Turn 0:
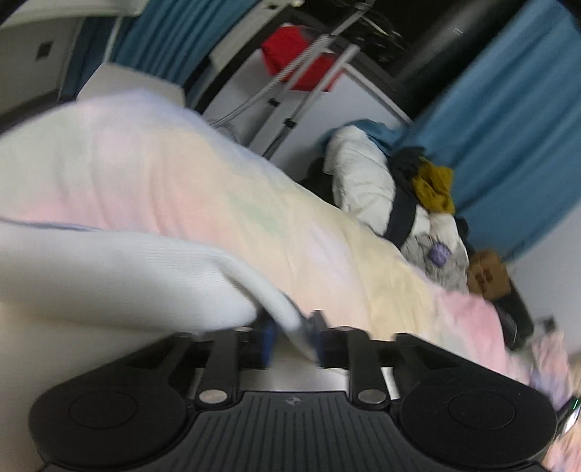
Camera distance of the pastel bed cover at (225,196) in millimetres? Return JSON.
{"result_mm": 240}

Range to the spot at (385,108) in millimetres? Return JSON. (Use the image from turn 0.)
{"result_mm": 1214}

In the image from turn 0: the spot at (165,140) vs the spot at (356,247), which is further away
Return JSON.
{"result": "spot at (356,247)"}

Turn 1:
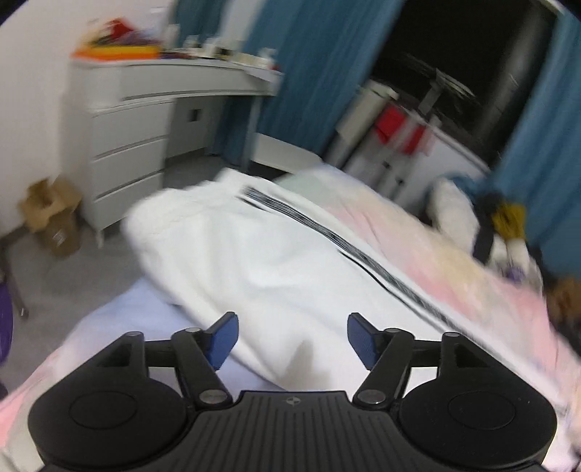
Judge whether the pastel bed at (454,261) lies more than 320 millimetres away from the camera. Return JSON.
{"result": true}

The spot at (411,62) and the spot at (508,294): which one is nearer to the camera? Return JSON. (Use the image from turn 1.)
{"result": "spot at (508,294)"}

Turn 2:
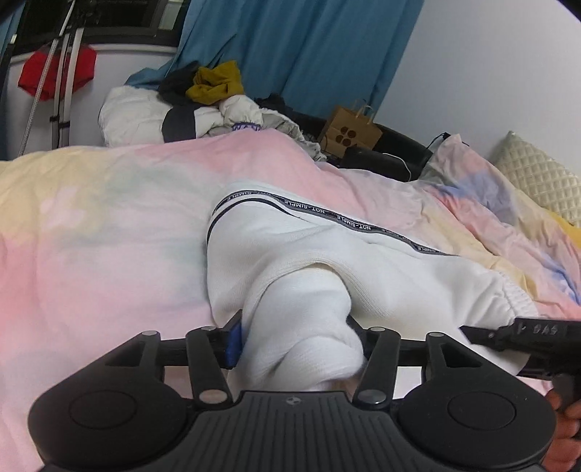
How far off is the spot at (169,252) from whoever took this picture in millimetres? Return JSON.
{"result_mm": 231}

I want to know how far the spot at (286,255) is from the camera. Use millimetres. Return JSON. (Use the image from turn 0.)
{"result_mm": 254}

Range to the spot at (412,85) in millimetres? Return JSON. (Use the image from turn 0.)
{"result_mm": 1242}

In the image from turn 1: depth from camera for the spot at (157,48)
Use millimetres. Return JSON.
{"result_mm": 736}

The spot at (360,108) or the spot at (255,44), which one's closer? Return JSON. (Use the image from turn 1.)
{"result": "spot at (360,108)"}

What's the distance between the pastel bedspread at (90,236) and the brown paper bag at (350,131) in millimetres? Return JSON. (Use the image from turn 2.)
{"result_mm": 1619}

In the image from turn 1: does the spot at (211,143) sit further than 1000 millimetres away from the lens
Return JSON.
{"result": true}

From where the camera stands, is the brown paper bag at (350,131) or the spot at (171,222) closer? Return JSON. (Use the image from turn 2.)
{"result": "spot at (171,222)"}

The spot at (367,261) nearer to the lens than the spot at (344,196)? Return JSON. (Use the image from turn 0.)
{"result": true}

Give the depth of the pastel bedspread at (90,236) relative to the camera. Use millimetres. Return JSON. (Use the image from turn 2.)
{"result_mm": 218}

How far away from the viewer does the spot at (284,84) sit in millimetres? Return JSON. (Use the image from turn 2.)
{"result_mm": 1434}

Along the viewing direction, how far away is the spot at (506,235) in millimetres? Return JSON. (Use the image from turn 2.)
{"result_mm": 668}

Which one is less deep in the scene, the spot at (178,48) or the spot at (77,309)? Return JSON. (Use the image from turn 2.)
{"result": "spot at (77,309)"}

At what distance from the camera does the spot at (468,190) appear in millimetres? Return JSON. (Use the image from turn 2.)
{"result_mm": 888}

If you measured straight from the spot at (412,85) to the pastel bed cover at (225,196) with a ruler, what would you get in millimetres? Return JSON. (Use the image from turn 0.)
{"result_mm": 1542}

